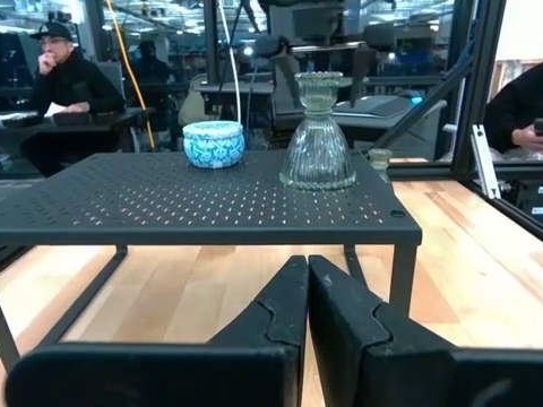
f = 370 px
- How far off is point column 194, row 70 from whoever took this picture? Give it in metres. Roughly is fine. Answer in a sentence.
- Point column 194, row 70 has a depth from the camera of 3.20 m.
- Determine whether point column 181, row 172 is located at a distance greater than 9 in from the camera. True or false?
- true
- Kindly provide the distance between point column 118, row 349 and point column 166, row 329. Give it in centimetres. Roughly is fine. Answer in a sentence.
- In the real scene, point column 118, row 349 and point column 166, row 329 are separated by 35 cm, point to point.
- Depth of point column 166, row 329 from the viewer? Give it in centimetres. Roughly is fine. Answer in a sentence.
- Point column 166, row 329 lies at roughly 36 cm from the camera.
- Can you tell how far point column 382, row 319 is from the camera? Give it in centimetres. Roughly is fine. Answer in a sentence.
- From the viewpoint of this photo, point column 382, row 319 is 7 cm away.
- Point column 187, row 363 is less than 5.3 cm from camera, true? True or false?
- true
